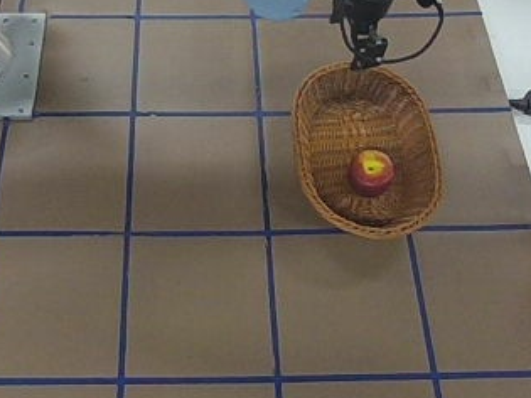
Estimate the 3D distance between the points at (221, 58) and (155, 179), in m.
0.300
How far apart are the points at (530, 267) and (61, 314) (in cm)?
77.2
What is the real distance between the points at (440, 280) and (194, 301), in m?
0.406
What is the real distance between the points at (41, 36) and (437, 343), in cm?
91.9
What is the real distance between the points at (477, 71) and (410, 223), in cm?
41.2
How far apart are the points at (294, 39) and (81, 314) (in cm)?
67.6
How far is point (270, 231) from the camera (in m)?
1.063
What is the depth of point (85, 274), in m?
1.030
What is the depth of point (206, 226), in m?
1.070
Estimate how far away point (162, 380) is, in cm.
94.9
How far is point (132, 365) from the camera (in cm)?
95.9
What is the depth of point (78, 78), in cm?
122.6
